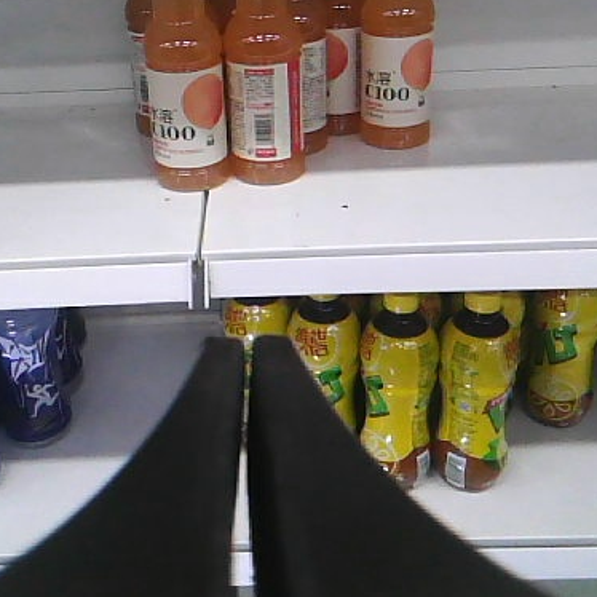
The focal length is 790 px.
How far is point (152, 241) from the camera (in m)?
0.585
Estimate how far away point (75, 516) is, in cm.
7.2
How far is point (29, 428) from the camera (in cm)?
80.0
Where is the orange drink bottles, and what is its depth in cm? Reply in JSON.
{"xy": [265, 63], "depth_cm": 61.4}
